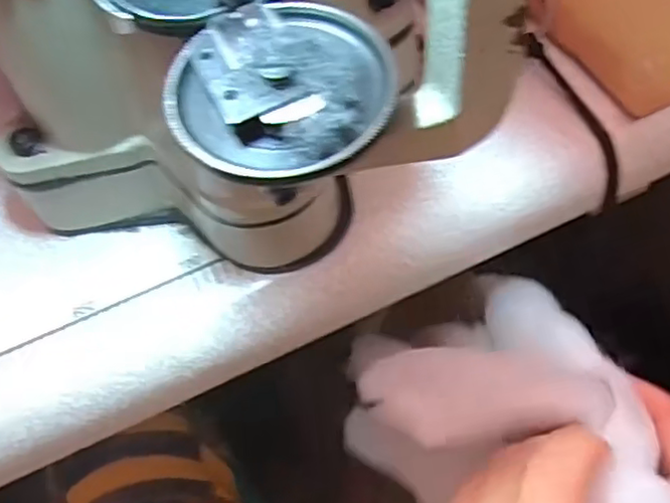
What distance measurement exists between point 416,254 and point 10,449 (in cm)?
20.0

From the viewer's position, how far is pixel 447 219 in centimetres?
32.5

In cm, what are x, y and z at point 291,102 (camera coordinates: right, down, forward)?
(-1.1, -3.7, 16.6)

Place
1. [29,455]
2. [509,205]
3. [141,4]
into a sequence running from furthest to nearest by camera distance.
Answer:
[509,205]
[29,455]
[141,4]

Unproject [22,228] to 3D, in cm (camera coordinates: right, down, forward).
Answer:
(-15.2, -1.1, 33.2)

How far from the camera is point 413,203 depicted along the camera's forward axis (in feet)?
1.07

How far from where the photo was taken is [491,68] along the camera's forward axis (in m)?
0.16

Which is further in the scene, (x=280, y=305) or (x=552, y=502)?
(x=280, y=305)

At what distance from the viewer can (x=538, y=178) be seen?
0.33m

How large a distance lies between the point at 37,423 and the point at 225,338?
0.09 m

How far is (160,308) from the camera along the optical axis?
30.8cm

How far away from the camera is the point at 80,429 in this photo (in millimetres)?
298

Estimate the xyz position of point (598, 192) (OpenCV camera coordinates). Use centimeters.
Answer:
(13.5, -3.0, 34.4)

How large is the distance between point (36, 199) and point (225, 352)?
0.356 feet

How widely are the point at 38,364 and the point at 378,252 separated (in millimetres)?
159

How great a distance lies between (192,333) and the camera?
12.03 inches

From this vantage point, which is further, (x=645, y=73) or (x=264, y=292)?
(x=645, y=73)

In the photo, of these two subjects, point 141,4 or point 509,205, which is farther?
point 509,205

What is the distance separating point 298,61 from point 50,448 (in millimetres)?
219

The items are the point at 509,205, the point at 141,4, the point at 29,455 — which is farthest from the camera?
the point at 509,205

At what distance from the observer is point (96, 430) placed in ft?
0.99

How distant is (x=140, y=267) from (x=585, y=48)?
0.840ft

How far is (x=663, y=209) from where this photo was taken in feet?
2.17
